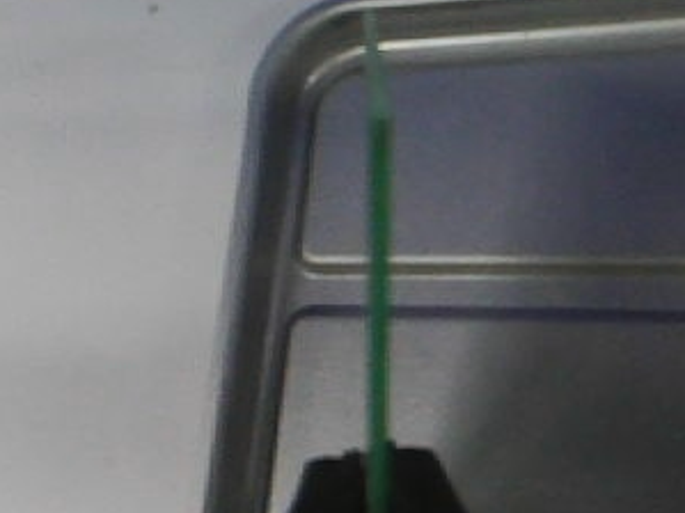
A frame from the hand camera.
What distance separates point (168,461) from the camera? Roughly 0.197 m
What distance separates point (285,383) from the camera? Roughly 0.190 m
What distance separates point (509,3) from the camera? Roughly 0.191 m
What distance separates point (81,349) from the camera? Roughly 0.209 m
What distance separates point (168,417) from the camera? Roughly 0.199 m
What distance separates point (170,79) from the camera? Roughly 0.221 m
